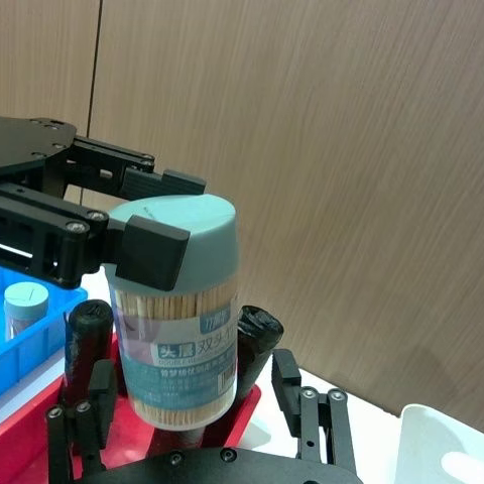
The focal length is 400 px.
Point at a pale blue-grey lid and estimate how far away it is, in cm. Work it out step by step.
Location: (26, 297)
Endpoints: (4, 300), (47, 300)
Span in the image = 47 − 4 = 43 px
Physical span ≈ 4.7 cm
Distance from the camera = focal length × physical span ÷ span in the image = 400 × 4.7 ÷ 43 = 43.7 cm
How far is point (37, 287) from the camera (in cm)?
48.3
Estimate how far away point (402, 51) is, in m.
0.415
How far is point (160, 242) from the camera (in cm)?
11.2
